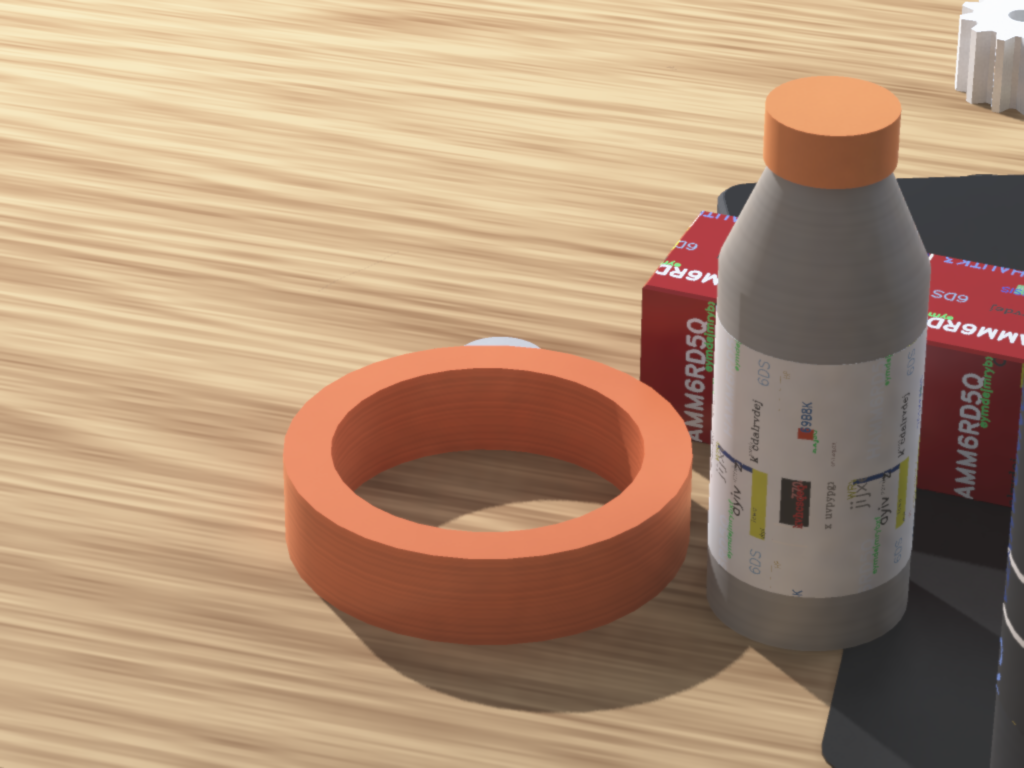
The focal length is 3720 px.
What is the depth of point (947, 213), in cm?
103.6
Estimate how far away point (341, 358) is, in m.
0.983
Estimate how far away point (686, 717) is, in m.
0.844
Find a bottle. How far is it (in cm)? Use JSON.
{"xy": [818, 378], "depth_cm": 82.8}
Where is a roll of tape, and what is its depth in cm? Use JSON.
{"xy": [487, 568], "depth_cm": 85.8}
